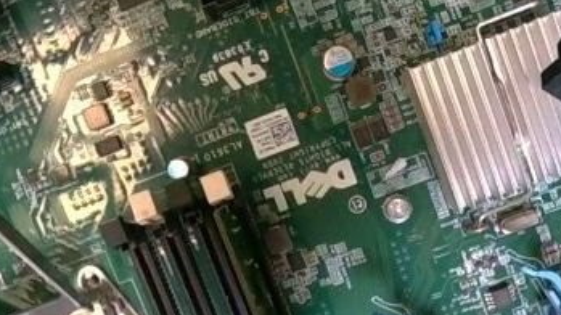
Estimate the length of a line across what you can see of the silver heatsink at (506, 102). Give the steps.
Physical size ≈ 4.1 cm
Opposite edges: (484, 38), (536, 184)
Size in pixels = √((536 - 484)² + (184 - 38)²) = 155 px
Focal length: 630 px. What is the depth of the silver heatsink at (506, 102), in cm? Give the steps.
Distance = focal length × physical size / size in pixels = 630 × 4.1 / 155 = 16.7 cm
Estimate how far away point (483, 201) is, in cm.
17.3
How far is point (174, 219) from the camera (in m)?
0.18
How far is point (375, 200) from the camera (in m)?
0.18
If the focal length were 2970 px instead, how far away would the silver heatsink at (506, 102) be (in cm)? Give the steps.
Distance = focal length × physical size / size in pixels = 2970 × 4.1 / 155 = 78.6 cm
